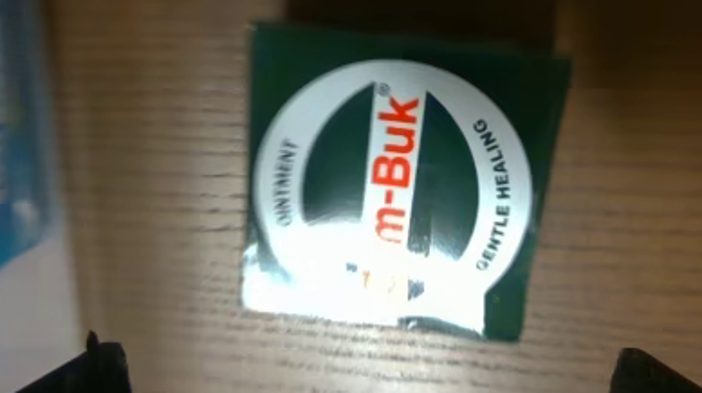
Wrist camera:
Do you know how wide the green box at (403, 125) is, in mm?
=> Close to 59 millimetres.
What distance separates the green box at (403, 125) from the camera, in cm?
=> About 11.4 centimetres from the camera.
